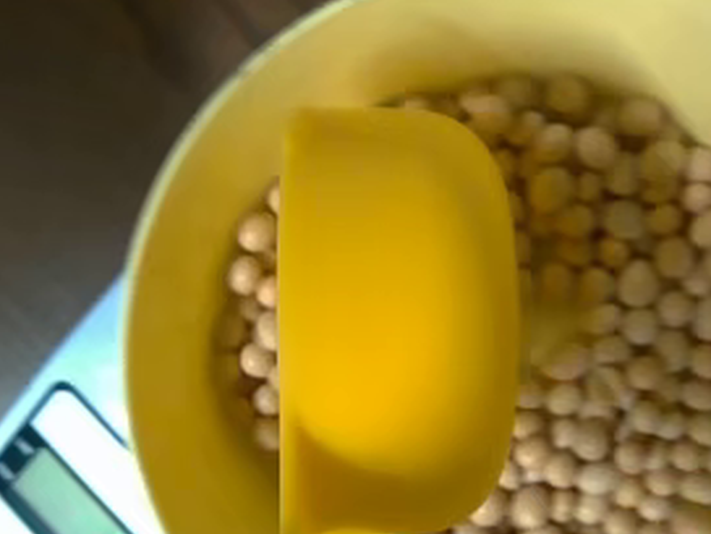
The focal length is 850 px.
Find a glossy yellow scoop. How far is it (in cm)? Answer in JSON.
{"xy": [398, 273], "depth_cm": 10.0}
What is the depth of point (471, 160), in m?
0.11
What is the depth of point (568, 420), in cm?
15.4
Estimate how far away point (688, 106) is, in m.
0.13
